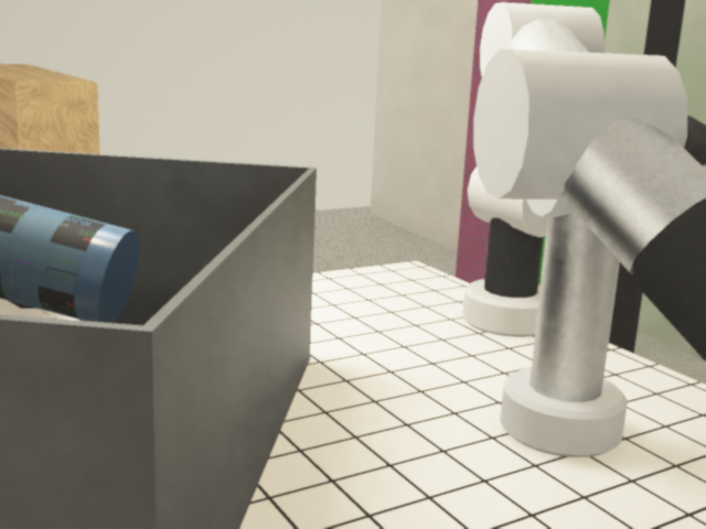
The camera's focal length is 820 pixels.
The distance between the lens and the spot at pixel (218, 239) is 695 millimetres.
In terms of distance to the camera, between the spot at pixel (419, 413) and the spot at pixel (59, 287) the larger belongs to the spot at pixel (419, 413).
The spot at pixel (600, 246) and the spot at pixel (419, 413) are 188 millimetres apart.
